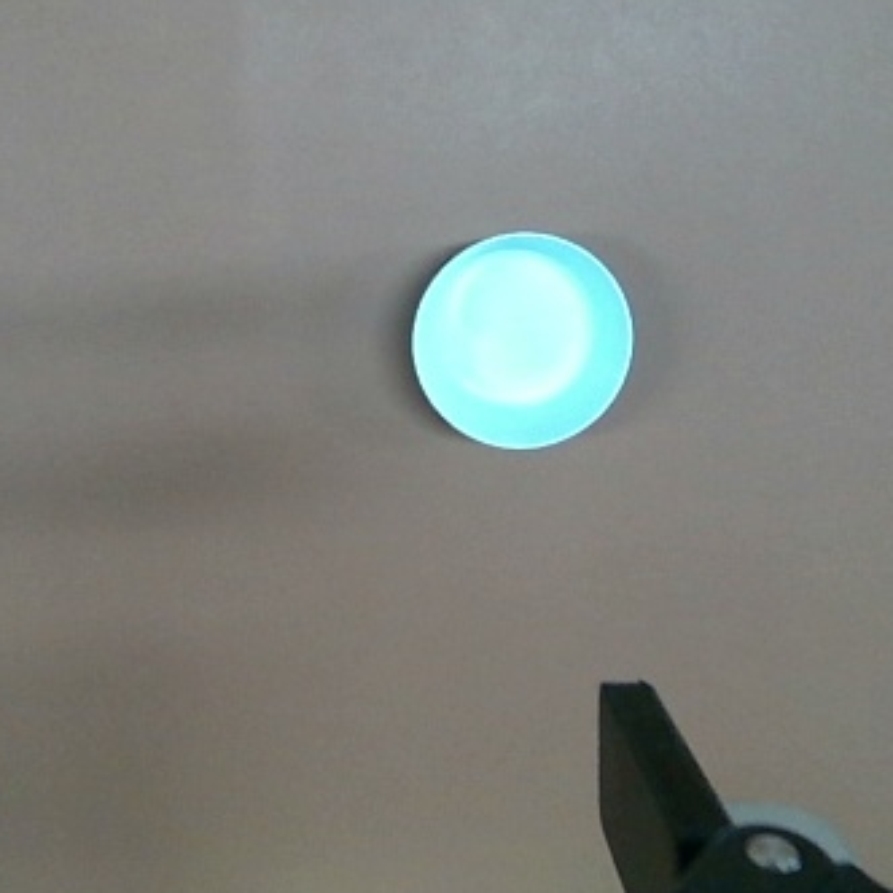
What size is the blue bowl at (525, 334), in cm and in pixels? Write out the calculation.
Actual span ≈ 12.2 cm
Edge pixels: (412, 340), (630, 340)
Span in the image = 630 − 412 = 218 px
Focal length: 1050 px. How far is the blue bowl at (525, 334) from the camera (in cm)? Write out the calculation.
Distance from the camera = focal length × actual span / span in the image = 1050 × 12.2 / 218 = 58.8 cm
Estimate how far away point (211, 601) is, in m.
0.645
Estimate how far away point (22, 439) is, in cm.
63.1
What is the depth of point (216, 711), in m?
0.657
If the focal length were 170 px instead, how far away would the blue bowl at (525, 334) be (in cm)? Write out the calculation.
Distance from the camera = focal length × actual span / span in the image = 170 × 12.2 / 218 = 9.5 cm
